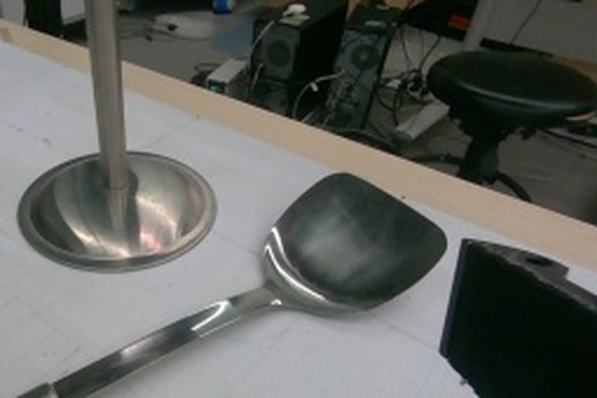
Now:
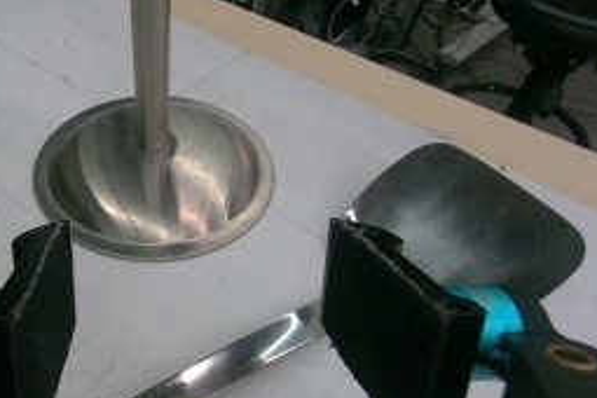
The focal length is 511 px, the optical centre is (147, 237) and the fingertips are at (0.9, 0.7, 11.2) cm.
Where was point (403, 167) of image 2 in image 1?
[314, 192]
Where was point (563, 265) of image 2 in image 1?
[430, 254]
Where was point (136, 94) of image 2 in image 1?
[100, 146]
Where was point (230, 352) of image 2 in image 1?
[170, 328]
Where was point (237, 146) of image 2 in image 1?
[188, 184]
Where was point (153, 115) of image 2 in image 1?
[114, 161]
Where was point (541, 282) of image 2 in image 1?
[415, 267]
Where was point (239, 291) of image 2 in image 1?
[184, 292]
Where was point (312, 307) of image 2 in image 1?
[239, 296]
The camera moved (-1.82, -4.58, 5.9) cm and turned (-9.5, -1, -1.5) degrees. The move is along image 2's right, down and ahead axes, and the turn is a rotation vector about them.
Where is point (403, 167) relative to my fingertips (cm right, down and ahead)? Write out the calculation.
Match in image 1: (314, 192)
Lens distortion: small
Corrected for the turn = (314, 192) rotated by (9.5, 1, 1.5) degrees = (331, 109)
Shift in x = 331 - 403 = -72 px
Pixels from centre = 331 - 147 = 184 px
Depth = (focal length × move right - pixels from centre × move ahead) / shift = (511 × (-1.82) - 184 × 5.9) / (-72) = (-930.02 - 1085.6) / (-72) = -2015.62 / (-72) = 28.0 cm
Right of the camera = (x - centre x) × depth / focal length = (403 - 147) × 28.0 / 511 = 14.0 cm
Down from the camera = (y - centre y) × depth / focal length = (167 - 237) × 28.0 / 511 = -3.8 cm
Offset = (right, down, depth) - fingertips = (14.0, -3.8, 28.0) - (0.9, 0.7, 11.2) = (13.1, -4.5, 16.8) cm
Between the fingers? no
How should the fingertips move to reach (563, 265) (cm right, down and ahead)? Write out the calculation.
Match in image 1: (430, 254)
Lens distortion: small
Corrected for the turn = (430, 254) rotated by (9.5, 1, 1.5) degrees = (444, 176)
Shift in x = 444 - 563 = -119 px
Pixels from centre = 444 - 147 = 297 px
Depth = (focal length × move right - pixels from centre × move ahead) / shift = (511 × (-1.82) - 297 × 5.9) / (-119) = (-930.02 - 1752.3) / (-119) = -2682.32 / (-119) = 22.5 cm
Right of the camera ≈ 18.5 cm
Down from the camera ≈ 1.2 cm
Offset = (right, down, depth) - fingertips = (18.5, 1.2, 22.5) - (0.9, 0.7, 11.2) = (17.6, 0.5, 11.3) cm
Between the fingers? no
